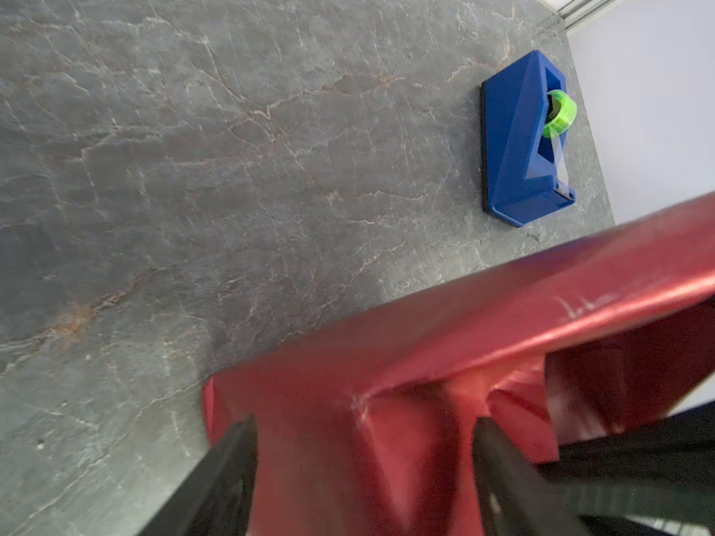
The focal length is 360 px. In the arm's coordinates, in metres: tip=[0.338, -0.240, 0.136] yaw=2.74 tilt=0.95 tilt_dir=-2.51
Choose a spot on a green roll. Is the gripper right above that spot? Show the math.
Green roll: at (560, 116)
Going straight down, the gripper lands at: (353, 445)
Error right in the picture ≈ 0.275 m
Error up in the picture ≈ 0.228 m
Picture right, in the arm's axes = (cos(yaw), sin(yaw)) = (cos(2.74), sin(2.74)) = (-0.920, 0.391)
Picture up, in the arm's axes = (-sin(yaw), cos(yaw)) = (-0.391, -0.920)
Move = error right * picture right + error up * picture up = 0.275 * (-0.920, 0.391) + 0.228 * (-0.391, -0.920) = (-0.342, -0.102) m
Goal = tip + move = (0.338, -0.240) + (-0.342, -0.102) = (-0.004, -0.342) m
Length of the move = sqrt((-0.342)^2 + (-0.102)^2) = 0.357 m
Lined up (within 0.02 m)? 0.357 >= 0.02, so no
